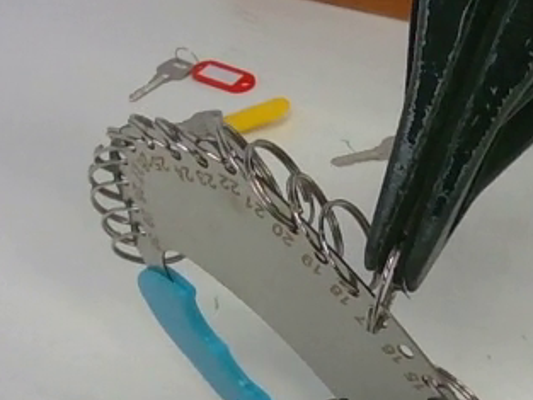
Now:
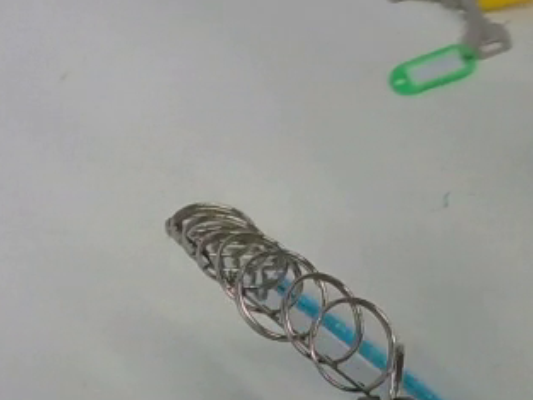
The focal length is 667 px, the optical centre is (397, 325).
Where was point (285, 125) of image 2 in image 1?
[45, 261]
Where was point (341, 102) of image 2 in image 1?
[102, 232]
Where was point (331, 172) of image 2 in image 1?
[97, 297]
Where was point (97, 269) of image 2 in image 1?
out of view
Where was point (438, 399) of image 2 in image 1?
out of view
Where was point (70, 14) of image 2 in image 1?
out of view
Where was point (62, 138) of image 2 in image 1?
out of view
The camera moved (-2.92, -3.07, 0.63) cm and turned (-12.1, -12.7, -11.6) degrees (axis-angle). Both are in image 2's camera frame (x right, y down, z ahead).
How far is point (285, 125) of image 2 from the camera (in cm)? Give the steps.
Match in image 1: (45, 261)
Lens distortion: small
Corrected for the turn = (45, 261) rotated by (12.1, 12.7, 11.6) degrees = (236, 72)
Parallax in y = 72 - 125 = -53 px
Pixels from centre = 72 - 325 = -253 px
Depth = (focal length × move down - pixels from centre × move ahead) / parallax = (667 × (-3.07) - (-253) × 0.63) / (-53) = (-2047.69 - (-159.39)) / (-53) = -1888.3 / (-53) = 35.6 cm
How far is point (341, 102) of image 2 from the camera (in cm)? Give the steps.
Match in image 1: (102, 232)
Lens distortion: small
Corrected for the turn = (102, 232) rotated by (12.1, 12.7, 11.6) degrees = (291, 50)
Parallax in y = 50 - 102 = -52 px
Pixels from centre = 50 - 325 = -275 px
Depth = (focal length × move down - pixels from centre × move ahead) / parallax = (667 × (-3.07) - (-275) × 0.63) / (-52) = (-2047.69 - (-173.25)) / (-52) = -1874.44 / (-52) = 36.0 cm
